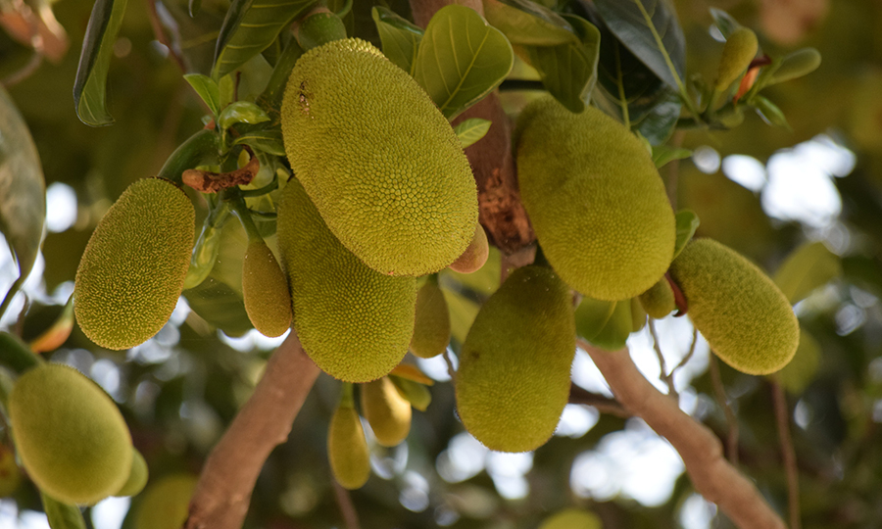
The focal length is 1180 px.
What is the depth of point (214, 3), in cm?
204.4
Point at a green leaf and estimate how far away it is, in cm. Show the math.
Pixel: (569, 65)
Opposite edges: (562, 103), (580, 18)
Apparent size = √((580 − 562)² + (103 − 18)²) = 87 px
Physical size ≈ 12.3 cm
Depth = focal length × physical size / apparent size = 1180 × 12.3 / 87 = 166.8 cm
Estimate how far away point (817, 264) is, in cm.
235.5
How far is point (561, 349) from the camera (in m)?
1.57
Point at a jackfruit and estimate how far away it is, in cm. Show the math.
Pixel: (377, 160)
Opposite edges: (311, 50), (444, 265)
Apparent size = √((444 − 311)² + (265 − 50)²) = 253 px
Physical size ≈ 26.7 cm
Depth = focal length × physical size / apparent size = 1180 × 26.7 / 253 = 124.5 cm
